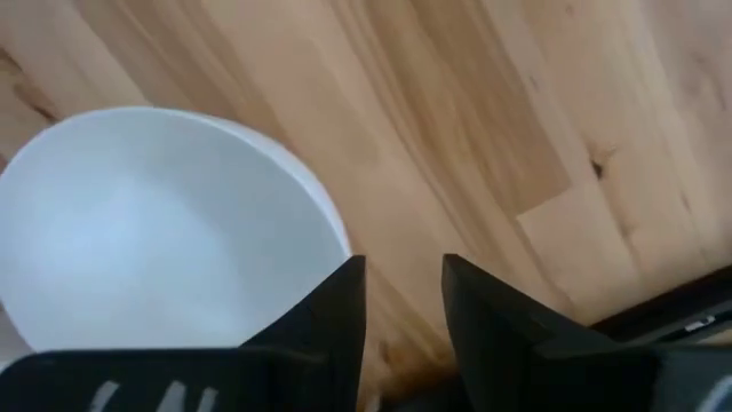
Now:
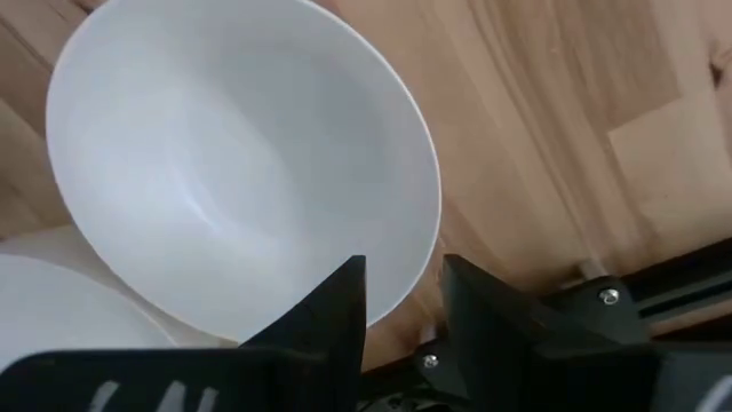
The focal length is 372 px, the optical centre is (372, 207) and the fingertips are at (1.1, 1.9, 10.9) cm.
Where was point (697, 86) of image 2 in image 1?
[583, 178]
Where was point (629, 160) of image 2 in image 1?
[539, 241]
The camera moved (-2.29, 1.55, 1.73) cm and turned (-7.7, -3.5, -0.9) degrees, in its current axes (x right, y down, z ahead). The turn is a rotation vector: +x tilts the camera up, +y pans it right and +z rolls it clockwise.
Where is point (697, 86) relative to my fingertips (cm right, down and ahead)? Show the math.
Same point in image 1: (583, 178)
Lens distortion: small
Without the rotation = (583, 178) rotated by (7.7, 3.5, 0.9) degrees = (620, 128)
Disparity in x = 620 - 697 = -77 px
Pixels from centre = 620 - 372 = 248 px
Depth = (focal length * move right - pixels from centre * move ahead) / disparity = (372 * (-2.29) - 248 * 1.73) / (-77) = (-851.88 - 429.04) / (-77) = -1280.92 / (-77) = 16.6 cm
Right of the camera: about 14.7 cm
Down from the camera: about -5.5 cm
Offset = (right, down, depth) - fingertips = (14.7, -5.5, 16.6) - (1.1, 1.9, 10.9) = (13.6, -7.4, 5.7) cm
Is that point where the fingertips would close? no
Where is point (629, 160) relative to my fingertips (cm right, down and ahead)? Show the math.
Same point in image 1: (539, 241)
Lens distortion: small
Without the rotation = (539, 241) rotated by (7.7, 3.5, 0.9) degrees = (566, 194)
Disparity in x = 566 - 629 = -63 px
Pixels from centre = 566 - 372 = 194 px
Depth = (focal length * move right - pixels from centre * move ahead) / disparity = (372 * (-2.29) - 194 * 1.73) / (-63) = (-851.88 - 335.62) / (-63) = -1187.5 / (-63) = 18.8 cm
Right of the camera = (x - centre x) * depth / focal length = (629 - 372) * 18.8 / 372 = 13.0 cm
Down from the camera = (y - centre y) * depth / focal length = (160 - 207) * 18.8 / 372 = -2.4 cm
Offset = (right, down, depth) - fingertips = (13.0, -2.4, 18.8) - (1.1, 1.9, 10.9) = (11.9, -4.3, 7.9) cm
Is that point where the fingertips would close? no
